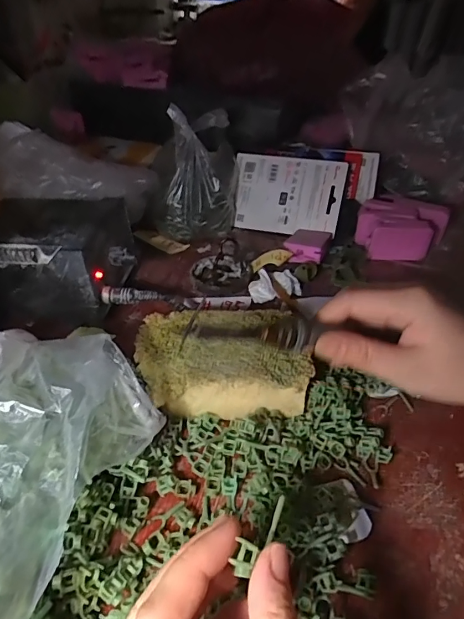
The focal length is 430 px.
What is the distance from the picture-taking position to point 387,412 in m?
0.356

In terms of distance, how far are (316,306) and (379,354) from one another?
0.621ft

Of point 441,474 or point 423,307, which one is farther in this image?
point 441,474

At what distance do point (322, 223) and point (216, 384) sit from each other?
332mm

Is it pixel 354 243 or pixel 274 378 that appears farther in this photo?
pixel 354 243

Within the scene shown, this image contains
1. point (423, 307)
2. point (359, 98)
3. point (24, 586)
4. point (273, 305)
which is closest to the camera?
point (24, 586)

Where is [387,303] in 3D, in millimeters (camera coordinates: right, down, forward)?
(100, -4, 275)

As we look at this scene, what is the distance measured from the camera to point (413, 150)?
2.211 ft

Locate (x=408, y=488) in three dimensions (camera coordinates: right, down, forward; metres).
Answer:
(0.127, 0.128, 0.307)

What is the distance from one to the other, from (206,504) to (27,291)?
0.251m

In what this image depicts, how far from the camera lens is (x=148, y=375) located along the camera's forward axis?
340mm

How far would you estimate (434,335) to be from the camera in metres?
0.262

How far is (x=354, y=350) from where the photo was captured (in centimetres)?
26.9

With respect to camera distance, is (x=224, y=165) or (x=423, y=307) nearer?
(x=423, y=307)

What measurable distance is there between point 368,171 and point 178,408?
0.463 meters

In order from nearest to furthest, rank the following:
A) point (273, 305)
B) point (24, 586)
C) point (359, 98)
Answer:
point (24, 586) → point (273, 305) → point (359, 98)

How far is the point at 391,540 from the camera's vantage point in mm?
276

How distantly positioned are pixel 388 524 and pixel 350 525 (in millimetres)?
27

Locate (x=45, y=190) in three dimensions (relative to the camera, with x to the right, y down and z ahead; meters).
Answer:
(-0.209, -0.133, 0.477)

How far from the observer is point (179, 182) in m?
0.542

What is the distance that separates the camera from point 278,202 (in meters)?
0.591

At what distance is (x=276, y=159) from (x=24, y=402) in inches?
18.34

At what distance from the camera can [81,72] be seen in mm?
713
